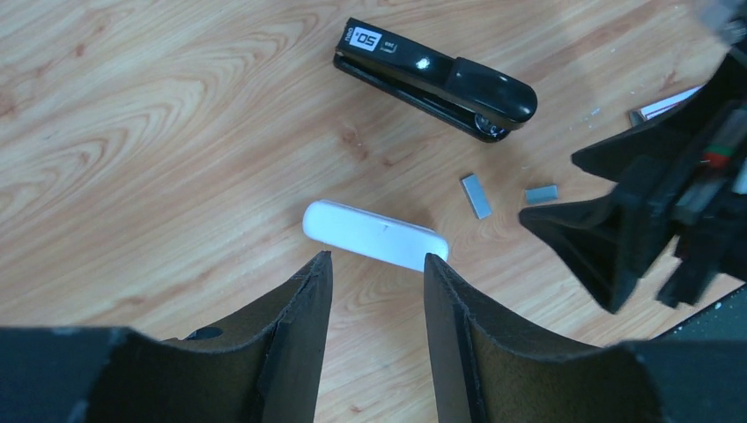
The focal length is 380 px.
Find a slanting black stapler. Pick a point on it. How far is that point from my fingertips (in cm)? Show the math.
Where the fingertips would meet: at (376, 259), depth: about 14.9 cm
Slanting black stapler: at (484, 101), depth: about 25.3 cm
Forward = object depth - fingertip depth = 25.3 - 14.9 = 10.4 cm
Right of the fingertips: about 7.1 cm
Down from the fingertips: about -9.3 cm
Distance = sqrt(forward^2 + right^2 + down^2) = sqrt(10.4^2 + 7.1^2 + (-9.3)^2) = 15.7 cm
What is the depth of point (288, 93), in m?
0.295
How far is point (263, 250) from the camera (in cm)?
30.2
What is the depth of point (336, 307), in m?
0.312
